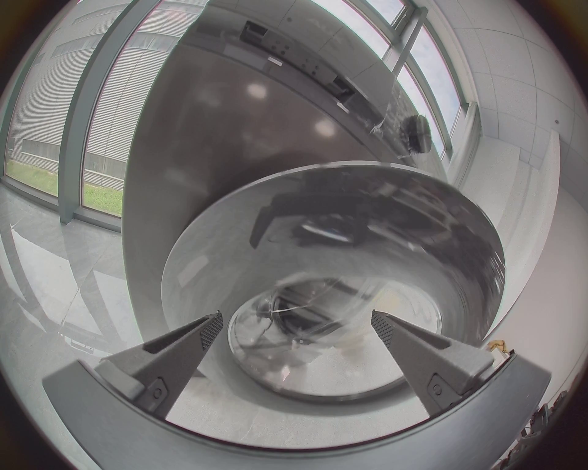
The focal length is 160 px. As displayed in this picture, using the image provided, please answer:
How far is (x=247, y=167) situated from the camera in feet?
0.453

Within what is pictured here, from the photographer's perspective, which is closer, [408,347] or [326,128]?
[408,347]

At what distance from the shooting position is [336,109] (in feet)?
0.423

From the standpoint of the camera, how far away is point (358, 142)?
155 mm

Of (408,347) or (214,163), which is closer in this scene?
(408,347)

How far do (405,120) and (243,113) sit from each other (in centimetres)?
20.1

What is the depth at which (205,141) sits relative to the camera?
11.3cm

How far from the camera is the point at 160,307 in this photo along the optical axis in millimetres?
174

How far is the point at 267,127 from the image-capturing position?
124 millimetres

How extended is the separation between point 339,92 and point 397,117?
0.088 metres

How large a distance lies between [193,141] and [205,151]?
0.047 feet

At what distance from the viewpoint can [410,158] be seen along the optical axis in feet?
0.603

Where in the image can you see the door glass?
(334,343)

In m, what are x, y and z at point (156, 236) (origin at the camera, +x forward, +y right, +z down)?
(0.135, -0.143, 0.003)

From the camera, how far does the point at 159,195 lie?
0.120m

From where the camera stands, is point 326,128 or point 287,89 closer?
point 287,89

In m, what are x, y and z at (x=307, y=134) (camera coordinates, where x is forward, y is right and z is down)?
(0.137, 0.014, -0.096)
